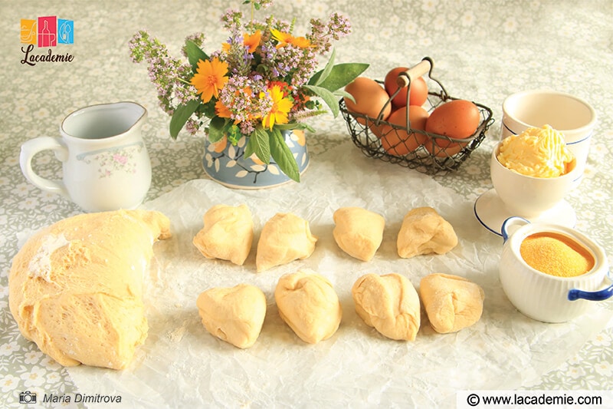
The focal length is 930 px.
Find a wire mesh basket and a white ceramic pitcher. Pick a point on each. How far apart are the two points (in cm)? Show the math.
Wire mesh basket: at (411, 138), depth ≈ 95.8 cm
White ceramic pitcher: at (97, 157), depth ≈ 89.0 cm
Difference across the image ≈ 30.9 cm
Depth difference = 95.8 - 89.0 = 6.8 cm
Straight-line distance = √(difference across the image² + depth difference²) = √(30.9² + 6.8²) = 31.6 cm
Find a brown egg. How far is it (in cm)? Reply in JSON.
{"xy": [452, 126], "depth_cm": 92.8}
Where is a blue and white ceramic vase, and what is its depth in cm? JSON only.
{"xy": [250, 167], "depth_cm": 95.8}
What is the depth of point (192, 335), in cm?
80.5
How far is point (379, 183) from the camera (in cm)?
98.0
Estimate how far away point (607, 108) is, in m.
1.12
